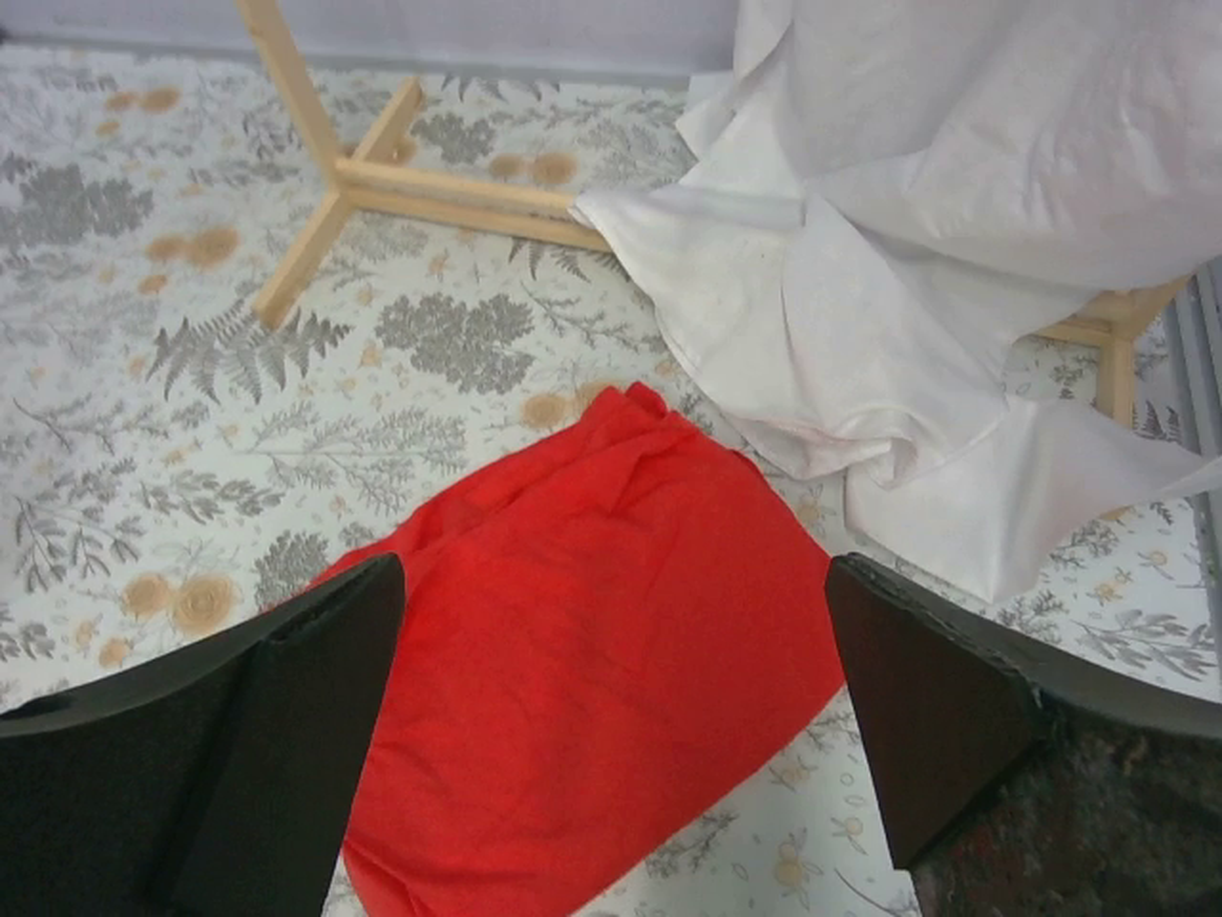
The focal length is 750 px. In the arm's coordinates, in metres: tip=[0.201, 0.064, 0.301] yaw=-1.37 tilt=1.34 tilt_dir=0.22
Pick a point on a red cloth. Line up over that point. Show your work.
Red cloth: pixel (617, 648)
Where the gripper would land: (655, 735)
Gap right in the picture: about -0.020 m
Gap up in the picture: about 0.047 m
Picture right, in the arm's axes = (cos(yaw), sin(yaw)) = (cos(-1.37), sin(-1.37)) = (0.199, -0.980)
Picture up, in the arm's axes = (-sin(yaw), cos(yaw)) = (0.980, 0.199)
Move = gap right * picture right + gap up * picture up = -0.020 * (0.199, -0.980) + 0.047 * (0.980, 0.199) = (0.042, 0.029) m
Goal = tip + move = (0.201, 0.064) + (0.042, 0.029) = (0.243, 0.093) m
Length of the move = sqrt(0.042^2 + 0.029^2) = 0.051 m
Lined up before moving (within 0.02 m)? 0.051 >= 0.02, so no
